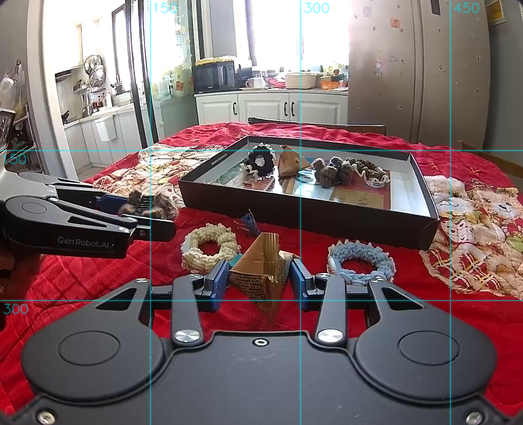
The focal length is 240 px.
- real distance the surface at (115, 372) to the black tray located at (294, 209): 234 millimetres
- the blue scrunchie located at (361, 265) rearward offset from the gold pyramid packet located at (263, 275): 86 millimetres
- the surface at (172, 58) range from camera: 1847 millimetres
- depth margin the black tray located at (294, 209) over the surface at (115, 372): 222 millimetres
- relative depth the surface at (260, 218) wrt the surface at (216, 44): -1769 millimetres
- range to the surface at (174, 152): 550 millimetres
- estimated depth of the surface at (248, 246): 250 millimetres
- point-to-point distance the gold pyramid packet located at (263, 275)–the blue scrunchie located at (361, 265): 128 millimetres
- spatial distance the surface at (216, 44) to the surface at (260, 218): 2463 millimetres
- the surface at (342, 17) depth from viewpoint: 1551 millimetres
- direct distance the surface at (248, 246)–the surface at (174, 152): 394 millimetres
